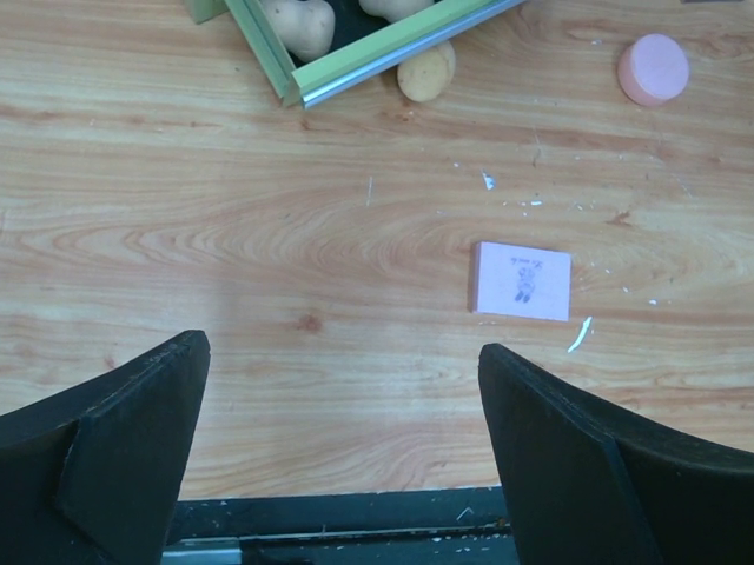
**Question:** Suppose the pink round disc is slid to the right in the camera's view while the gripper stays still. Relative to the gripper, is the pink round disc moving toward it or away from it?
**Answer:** away from it

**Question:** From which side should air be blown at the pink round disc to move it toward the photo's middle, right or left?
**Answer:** right

